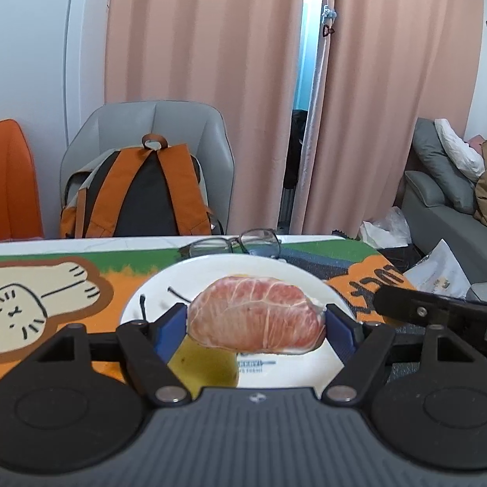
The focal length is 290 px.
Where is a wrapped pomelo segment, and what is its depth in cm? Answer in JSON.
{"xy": [256, 317], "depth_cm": 13.1}
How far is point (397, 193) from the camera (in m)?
1.906
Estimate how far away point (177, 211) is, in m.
0.592
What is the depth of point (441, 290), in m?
1.219
